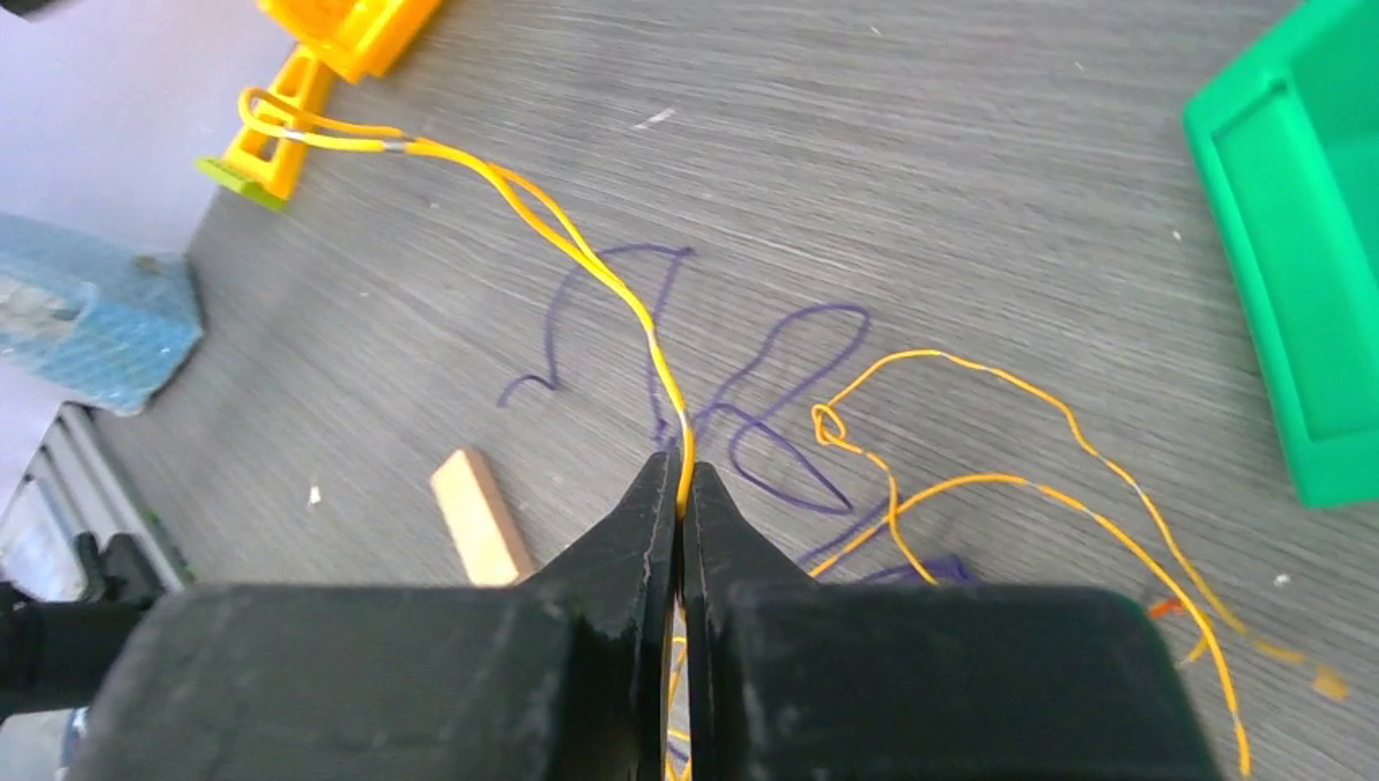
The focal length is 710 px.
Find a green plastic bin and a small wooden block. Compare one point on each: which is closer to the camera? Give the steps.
Green plastic bin: at (1280, 121), depth ≈ 18.1 cm
Small wooden block: at (485, 536), depth ≈ 32.1 cm
Depths: 18.1 < 32.1
Closer to the camera: green plastic bin
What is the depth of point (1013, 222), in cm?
25.3
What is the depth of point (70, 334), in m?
0.49
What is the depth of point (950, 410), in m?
0.25
